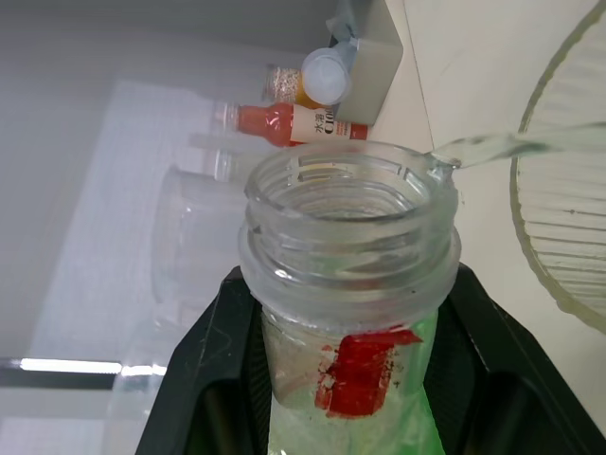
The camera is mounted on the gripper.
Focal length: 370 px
the spot at (196, 189) further than 20cm from cam
yes
I want to know how far the spot at (260, 252) is from the camera. Use cm. Tell me briefly.
Measured from the camera, the spot at (260, 252) is 6.5cm away.
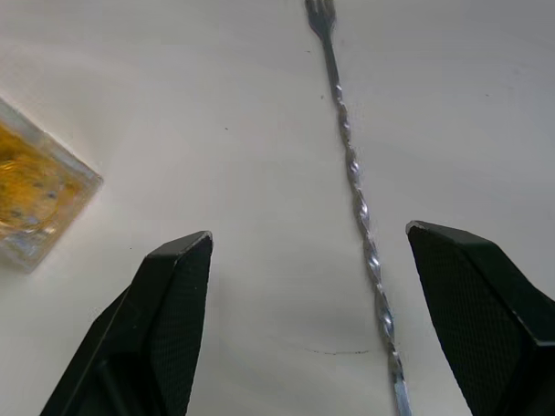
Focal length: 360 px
the spot at (90, 250) further than 6cm from cam
yes
I want to know how far the spot at (483, 404) is from the camera. Use cm. Tell me briefly.
Measured from the camera, the spot at (483, 404) is 6.6cm away.
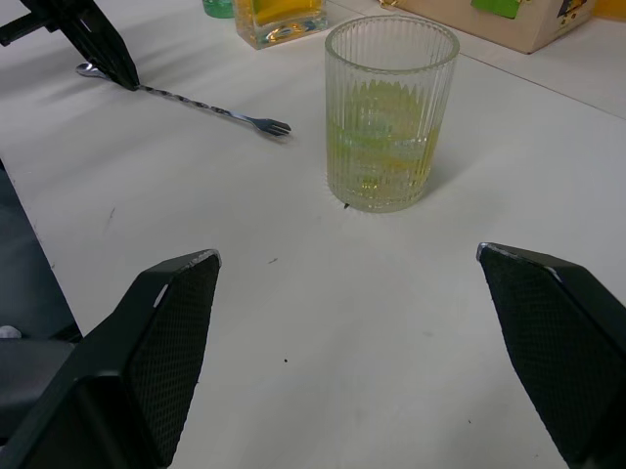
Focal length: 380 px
the spot at (346, 234) further than 31cm from cam
no
I want to know how far the spot at (588, 101) is from the camera. Use cm. Tell me briefly.
Measured from the camera, the spot at (588, 101) is 31.3cm away.
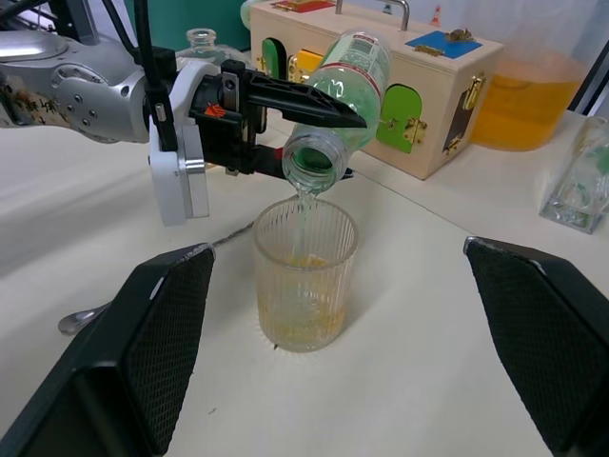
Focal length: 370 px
the spot at (250, 336) further than 64cm from cam
no
I want to know how far the spot at (354, 319) is from the camera. Use cm. Tell me briefly.
Measured from the camera, the spot at (354, 319) is 29.5cm away.
